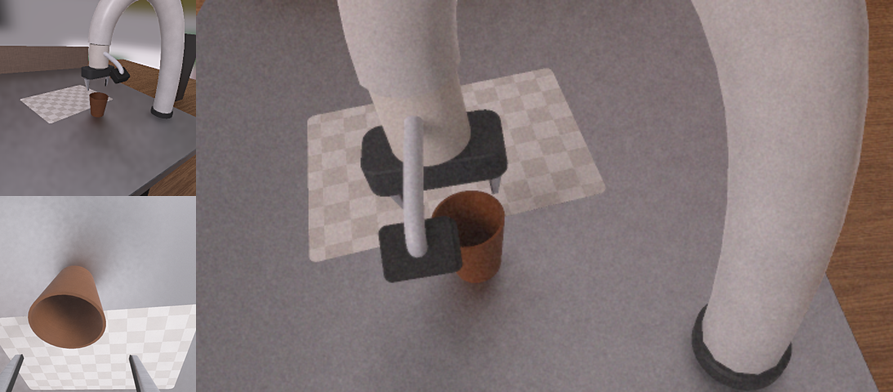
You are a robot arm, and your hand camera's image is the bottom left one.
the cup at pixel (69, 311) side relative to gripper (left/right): left
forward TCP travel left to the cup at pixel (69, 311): 3 in
